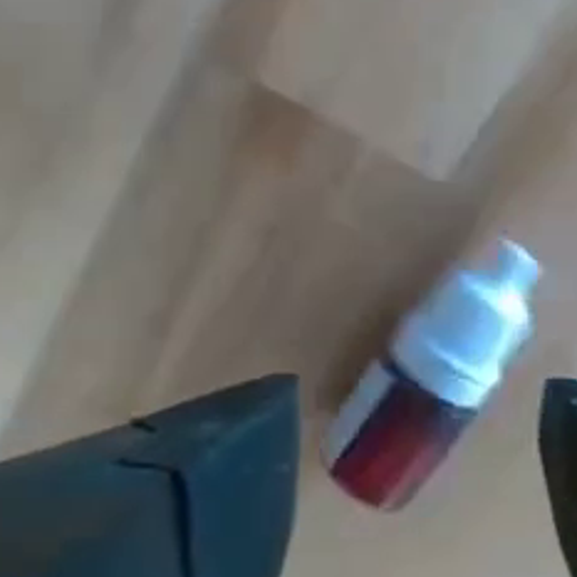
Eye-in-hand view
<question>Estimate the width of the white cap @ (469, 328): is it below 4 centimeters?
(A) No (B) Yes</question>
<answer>(B)</answer>
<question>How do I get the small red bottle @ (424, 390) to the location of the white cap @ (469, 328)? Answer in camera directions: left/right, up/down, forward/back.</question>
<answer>right by 0.7 centimeters; up by 1.0 centimeters; back by 0.2 centimeters</answer>
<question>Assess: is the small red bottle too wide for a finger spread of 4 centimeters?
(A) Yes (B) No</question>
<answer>(B)</answer>
